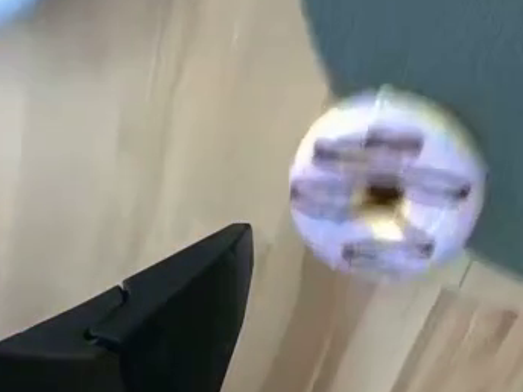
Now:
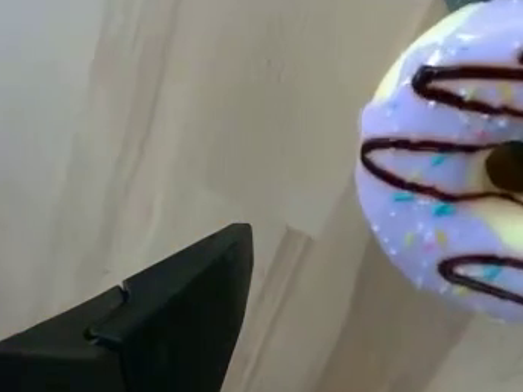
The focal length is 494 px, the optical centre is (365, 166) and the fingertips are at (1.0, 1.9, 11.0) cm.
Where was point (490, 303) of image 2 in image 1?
[375, 275]
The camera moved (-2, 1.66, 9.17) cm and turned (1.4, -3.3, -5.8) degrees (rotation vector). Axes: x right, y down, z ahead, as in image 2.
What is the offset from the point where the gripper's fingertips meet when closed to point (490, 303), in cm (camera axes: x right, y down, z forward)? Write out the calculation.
Match in image 1: (375, 275)
Lens distortion: small
Without the rotation = (375, 275) rotated by (-1.4, 3.3, 5.8) degrees = (392, 290)
Disparity in x = 392 - 490 = -98 px
Pixels from centre = 392 - 365 = 27 px
Depth = (focal length * move right - pixels from centre * move ahead) / disparity = (494 * (-2) - 27 * 9.17) / (-98) = (-988 - 247.59) / (-98) = -1235.59 / (-98) = 12.6 cm
Right of the camera = (x - centre x) * depth / focal length = (490 - 365) * 12.6 / 494 = 3.2 cm
Down from the camera = (y - centre y) * depth / focal length = (303 - 166) * 12.6 / 494 = 3.5 cm
From the fingertips = (right, down, depth) - fingertips = (3.2, 3.5, 12.6) - (1.0, 1.9, 11.0) = (2.2, 1.6, 1.6) cm
Between the fingers? no
